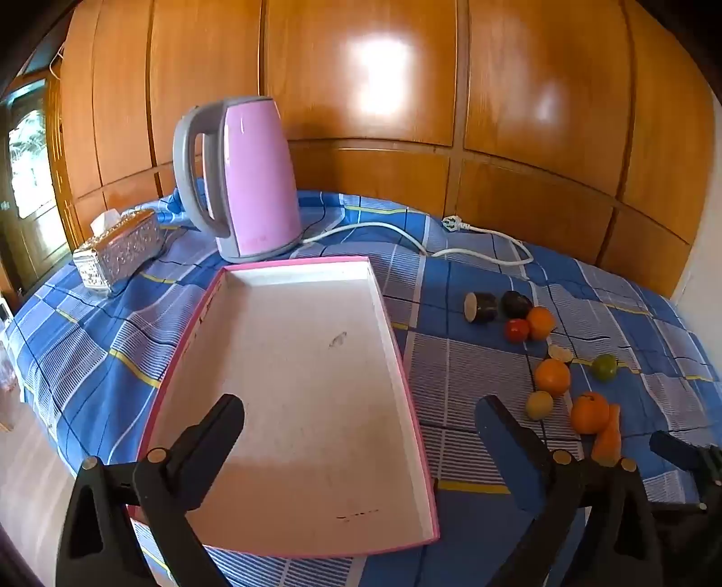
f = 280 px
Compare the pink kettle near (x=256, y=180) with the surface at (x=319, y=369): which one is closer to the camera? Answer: The surface at (x=319, y=369) is closer.
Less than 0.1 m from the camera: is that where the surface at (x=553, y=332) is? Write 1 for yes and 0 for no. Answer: 0
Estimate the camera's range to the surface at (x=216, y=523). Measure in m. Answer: Depth: 0.121 m.
